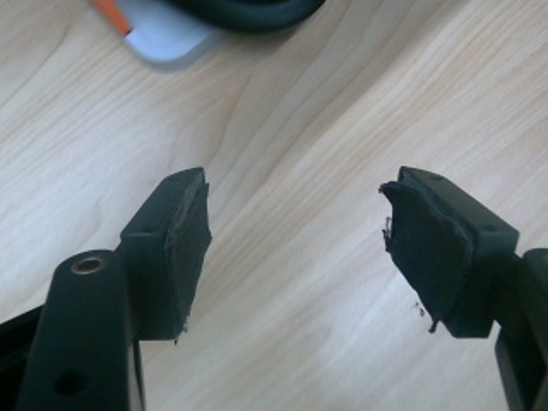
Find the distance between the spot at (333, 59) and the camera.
It's 22.0 cm away.
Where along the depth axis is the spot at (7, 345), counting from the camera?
I'd say 6.9 cm.
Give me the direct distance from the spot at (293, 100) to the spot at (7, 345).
My estimate is 18.0 cm.
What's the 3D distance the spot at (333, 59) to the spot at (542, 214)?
I get 14.8 cm.
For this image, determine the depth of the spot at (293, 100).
The camera is 21.5 cm from the spot at (293, 100).
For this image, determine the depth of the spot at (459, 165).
Approximately 21.0 cm.
